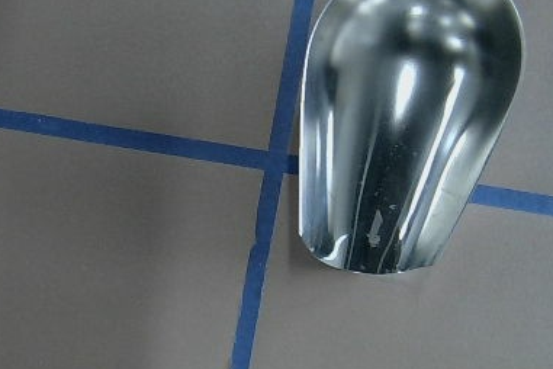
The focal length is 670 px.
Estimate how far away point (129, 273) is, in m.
0.355
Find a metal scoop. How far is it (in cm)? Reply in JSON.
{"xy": [408, 115], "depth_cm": 30.8}
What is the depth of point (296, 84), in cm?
34.7
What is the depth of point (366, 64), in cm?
30.7
